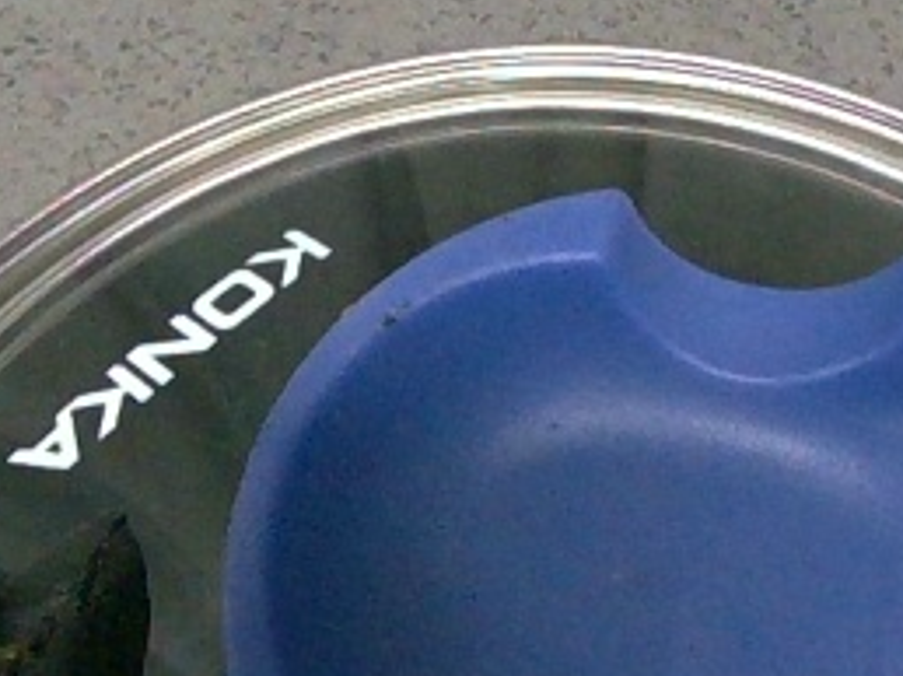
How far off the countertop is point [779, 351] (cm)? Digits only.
13.2
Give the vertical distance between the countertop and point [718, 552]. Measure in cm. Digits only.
12.7
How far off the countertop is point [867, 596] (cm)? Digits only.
12.8
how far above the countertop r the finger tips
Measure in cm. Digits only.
11.8
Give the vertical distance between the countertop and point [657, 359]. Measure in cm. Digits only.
13.1
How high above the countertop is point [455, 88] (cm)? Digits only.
9.1
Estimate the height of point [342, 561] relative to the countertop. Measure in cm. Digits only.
13.0
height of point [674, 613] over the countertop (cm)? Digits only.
12.6
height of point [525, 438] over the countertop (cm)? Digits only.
12.9
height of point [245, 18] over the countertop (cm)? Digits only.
0.0
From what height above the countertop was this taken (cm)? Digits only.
21.2
